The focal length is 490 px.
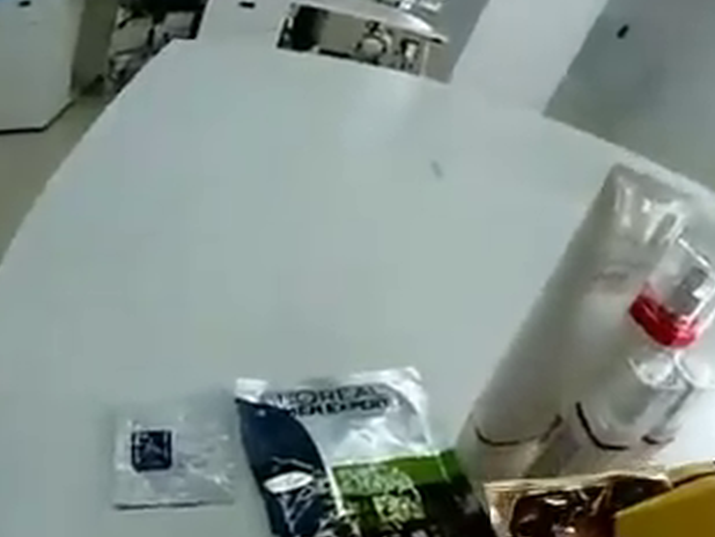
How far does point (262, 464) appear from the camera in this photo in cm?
23.1

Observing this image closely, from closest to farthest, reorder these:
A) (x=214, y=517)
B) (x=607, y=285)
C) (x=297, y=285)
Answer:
(x=607, y=285)
(x=214, y=517)
(x=297, y=285)

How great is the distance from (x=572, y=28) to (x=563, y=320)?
294.4 cm

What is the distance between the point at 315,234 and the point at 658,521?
0.36m

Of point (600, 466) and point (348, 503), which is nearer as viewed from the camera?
point (600, 466)

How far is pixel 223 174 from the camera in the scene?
47.6 cm

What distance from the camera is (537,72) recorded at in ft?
8.68

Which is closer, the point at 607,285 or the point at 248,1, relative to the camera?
the point at 607,285

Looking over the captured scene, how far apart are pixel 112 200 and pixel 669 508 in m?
0.45

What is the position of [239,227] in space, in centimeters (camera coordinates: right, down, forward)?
(-10.1, -3.6, 40.5)

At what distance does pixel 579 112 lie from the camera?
3.23m

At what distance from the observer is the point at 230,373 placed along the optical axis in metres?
0.28

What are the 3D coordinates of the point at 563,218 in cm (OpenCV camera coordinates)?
(26.9, -7.3, 61.2)

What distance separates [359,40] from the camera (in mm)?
4563

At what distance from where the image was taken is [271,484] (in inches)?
8.74

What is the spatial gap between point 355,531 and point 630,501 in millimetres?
138

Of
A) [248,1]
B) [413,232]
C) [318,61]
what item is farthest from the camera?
[248,1]

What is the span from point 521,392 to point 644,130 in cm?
316.1

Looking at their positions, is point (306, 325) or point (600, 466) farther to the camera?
point (306, 325)

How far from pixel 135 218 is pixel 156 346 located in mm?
150

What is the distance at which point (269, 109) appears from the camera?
2.159ft

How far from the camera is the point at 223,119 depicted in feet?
1.97

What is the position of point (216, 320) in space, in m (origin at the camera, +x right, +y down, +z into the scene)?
(-0.094, 0.030, 0.312)
